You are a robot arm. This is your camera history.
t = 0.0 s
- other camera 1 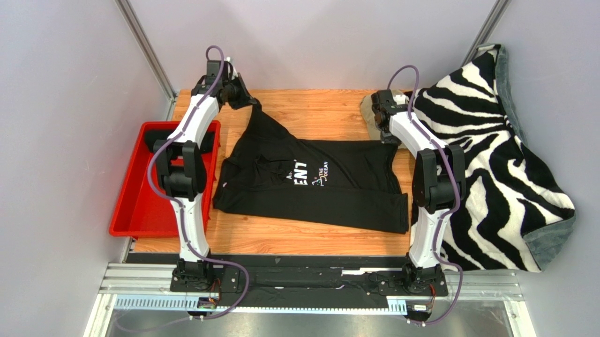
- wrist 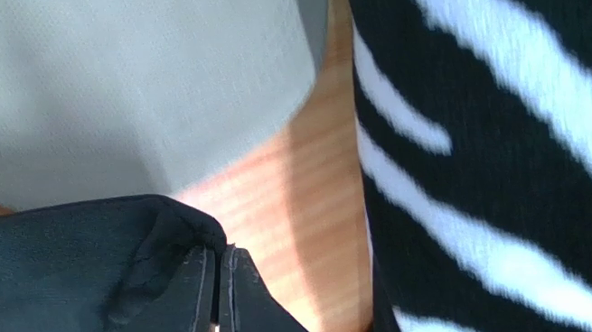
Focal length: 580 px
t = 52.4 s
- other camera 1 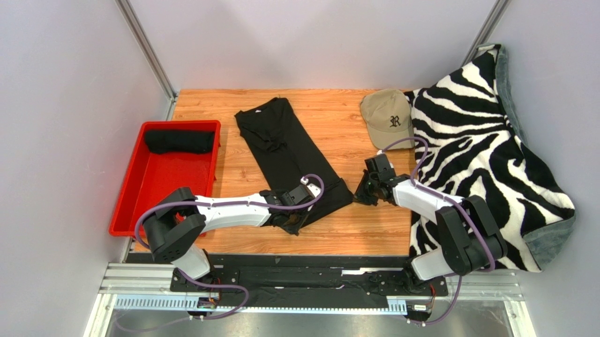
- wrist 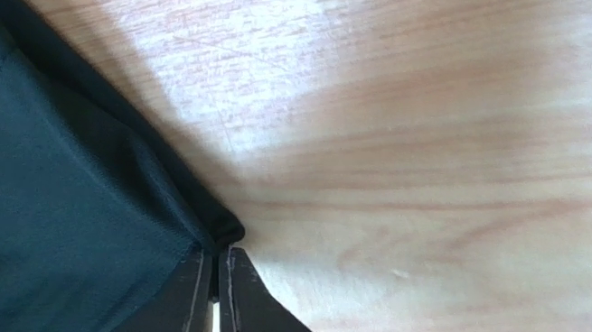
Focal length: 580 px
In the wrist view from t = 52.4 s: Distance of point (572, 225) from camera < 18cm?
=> yep
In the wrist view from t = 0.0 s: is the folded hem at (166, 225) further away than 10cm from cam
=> yep
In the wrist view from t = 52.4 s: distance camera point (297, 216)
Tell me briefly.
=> 14.5cm, roughly.
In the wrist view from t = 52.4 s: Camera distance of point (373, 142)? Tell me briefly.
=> Around 13.0cm.
